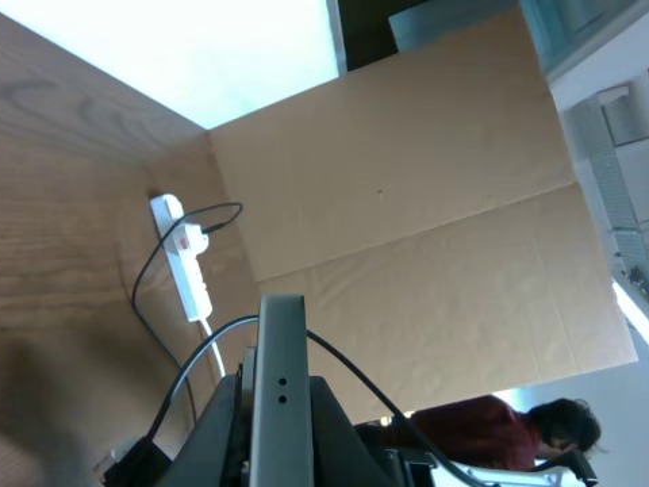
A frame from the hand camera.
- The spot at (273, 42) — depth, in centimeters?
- Roughly 77.5 centimeters from the viewpoint.
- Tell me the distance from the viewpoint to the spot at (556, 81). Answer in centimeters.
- It's 217.3 centimeters away.
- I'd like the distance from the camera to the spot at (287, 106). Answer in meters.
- Roughly 1.075 meters from the viewpoint.
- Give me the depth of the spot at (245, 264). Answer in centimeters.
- Close to 109.2 centimeters.
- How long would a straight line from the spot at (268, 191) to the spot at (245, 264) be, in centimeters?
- It's about 19.2 centimeters.
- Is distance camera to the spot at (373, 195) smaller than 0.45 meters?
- Nope
